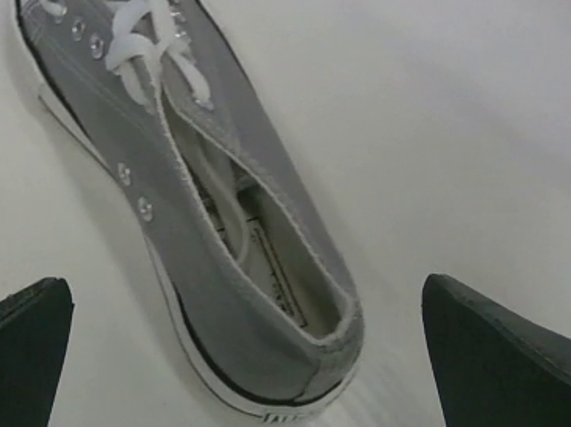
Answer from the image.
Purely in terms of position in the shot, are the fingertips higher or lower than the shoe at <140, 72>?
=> lower
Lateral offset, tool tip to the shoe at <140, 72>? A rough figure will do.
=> left: 34 mm
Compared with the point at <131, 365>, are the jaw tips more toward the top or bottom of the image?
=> top
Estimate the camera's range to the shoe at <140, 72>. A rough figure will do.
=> 196 mm
